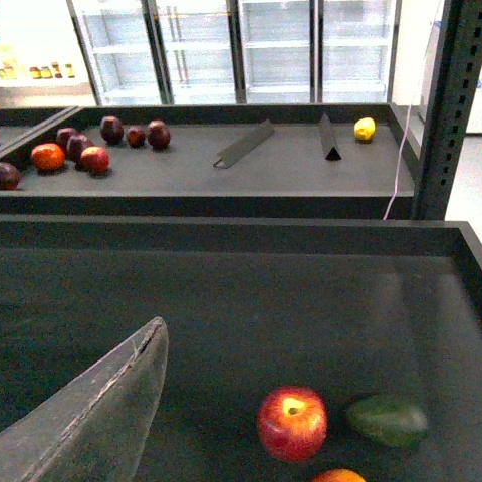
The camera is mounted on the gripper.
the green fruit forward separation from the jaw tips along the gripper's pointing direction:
22.0 cm.
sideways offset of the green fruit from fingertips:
Right by 9.8 cm.
